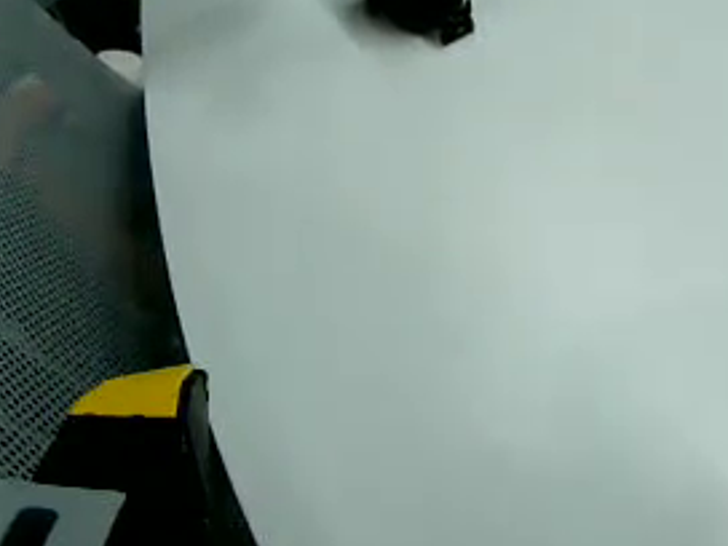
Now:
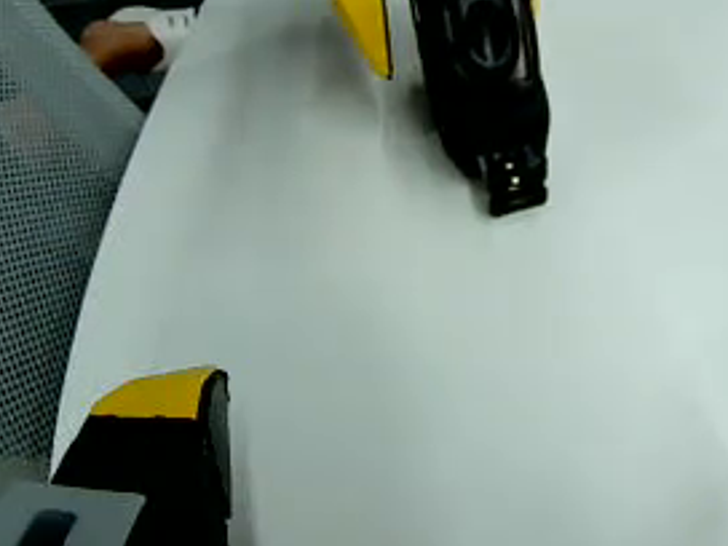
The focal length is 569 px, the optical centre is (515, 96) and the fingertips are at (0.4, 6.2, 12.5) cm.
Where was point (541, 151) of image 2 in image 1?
[457, 14]
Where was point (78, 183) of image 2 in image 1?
[103, 160]
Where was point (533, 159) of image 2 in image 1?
[453, 20]
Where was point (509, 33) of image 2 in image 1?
out of view
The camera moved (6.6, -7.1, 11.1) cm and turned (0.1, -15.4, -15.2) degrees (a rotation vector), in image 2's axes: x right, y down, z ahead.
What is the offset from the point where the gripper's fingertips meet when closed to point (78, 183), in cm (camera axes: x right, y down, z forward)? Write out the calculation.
Match in image 1: (103, 160)
Lens distortion: too large to triangulate
Depth by eye ≈ 23.8 cm
Right of the camera ≈ -23.6 cm
Down from the camera ≈ 4.7 cm
From the fingertips = (right, down, depth) - fingertips = (-23.6, 4.7, 23.8) - (0.4, 6.2, 12.5) = (-24.0, -1.5, 11.3) cm
Between the fingers? no
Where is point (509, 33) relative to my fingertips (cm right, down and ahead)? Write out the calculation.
Match in image 1: out of view, so can't triangulate
Depth by eye ≈ 21.8 cm
Right of the camera = (x - centre x) × depth / focal length = (509 - 515) × 21.8 / 569 = -0.2 cm
Down from the camera = (y - centre y) × depth / focal length = (33 - 96) × 21.8 / 569 = -2.4 cm
From the fingertips = (right, down, depth) - fingertips = (-0.2, -2.4, 21.8) - (0.4, 6.2, 12.5) = (-0.6, -8.6, 9.3) cm
Between the fingers? no
